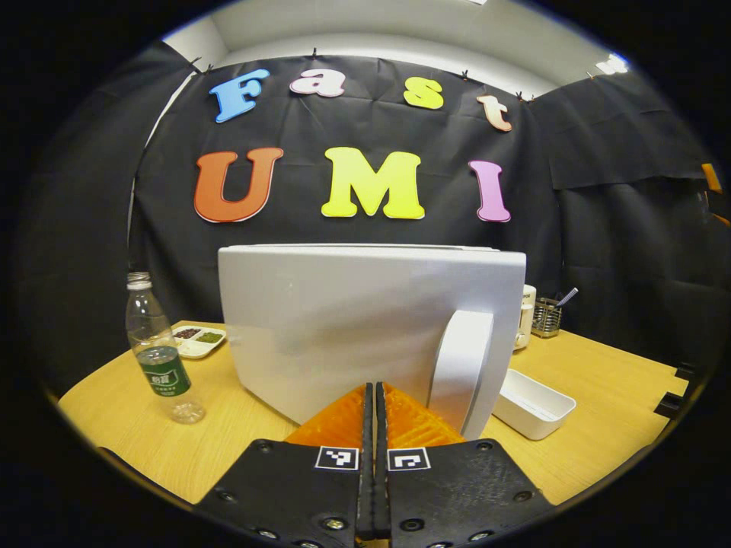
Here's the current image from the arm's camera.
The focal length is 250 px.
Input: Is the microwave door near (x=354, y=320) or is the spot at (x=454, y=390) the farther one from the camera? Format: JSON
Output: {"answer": "microwave door near (x=354, y=320)"}
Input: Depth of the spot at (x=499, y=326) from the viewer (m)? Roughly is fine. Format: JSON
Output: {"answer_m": 0.12}
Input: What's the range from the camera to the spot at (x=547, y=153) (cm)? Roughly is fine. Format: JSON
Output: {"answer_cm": 79}
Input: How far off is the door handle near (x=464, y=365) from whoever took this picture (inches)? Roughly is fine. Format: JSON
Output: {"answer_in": 4}
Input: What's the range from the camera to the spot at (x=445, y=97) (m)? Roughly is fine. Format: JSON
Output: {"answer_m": 0.78}
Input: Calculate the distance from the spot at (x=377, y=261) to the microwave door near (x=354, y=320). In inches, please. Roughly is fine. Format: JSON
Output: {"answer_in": 2}
